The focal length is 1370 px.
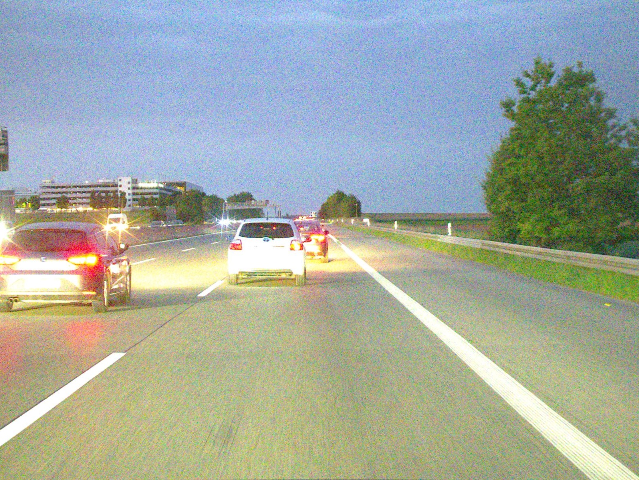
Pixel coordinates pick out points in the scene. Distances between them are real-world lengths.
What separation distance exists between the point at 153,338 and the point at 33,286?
2.77m

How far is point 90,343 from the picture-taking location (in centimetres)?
1648

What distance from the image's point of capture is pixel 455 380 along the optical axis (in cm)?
1294

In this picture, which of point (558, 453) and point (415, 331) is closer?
point (558, 453)

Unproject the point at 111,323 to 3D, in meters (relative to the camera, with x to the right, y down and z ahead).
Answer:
(-2.97, 1.17, 19.52)

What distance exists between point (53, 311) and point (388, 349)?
18.8 ft

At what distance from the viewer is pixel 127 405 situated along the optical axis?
1112cm

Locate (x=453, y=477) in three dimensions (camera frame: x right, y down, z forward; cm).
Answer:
(79, 139, 809)

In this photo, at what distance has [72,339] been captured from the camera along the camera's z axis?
17.1 metres

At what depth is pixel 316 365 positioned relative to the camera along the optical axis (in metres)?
14.2

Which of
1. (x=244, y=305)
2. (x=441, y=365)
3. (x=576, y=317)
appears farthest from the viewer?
(x=244, y=305)

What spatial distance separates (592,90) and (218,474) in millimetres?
47859

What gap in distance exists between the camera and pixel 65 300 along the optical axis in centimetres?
1930

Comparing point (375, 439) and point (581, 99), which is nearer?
point (375, 439)

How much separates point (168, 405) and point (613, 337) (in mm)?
8150

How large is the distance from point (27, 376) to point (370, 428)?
4328mm

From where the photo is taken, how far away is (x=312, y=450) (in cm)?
915

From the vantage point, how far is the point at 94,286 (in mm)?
19497

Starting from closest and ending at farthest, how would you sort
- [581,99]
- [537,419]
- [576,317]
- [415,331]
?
[537,419] < [415,331] < [576,317] < [581,99]

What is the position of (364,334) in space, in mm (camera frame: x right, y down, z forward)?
(592, 1243, 18178)

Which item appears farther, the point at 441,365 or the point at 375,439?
the point at 441,365

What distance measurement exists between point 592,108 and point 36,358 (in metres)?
40.6

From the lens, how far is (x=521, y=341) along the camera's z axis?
55.9 feet
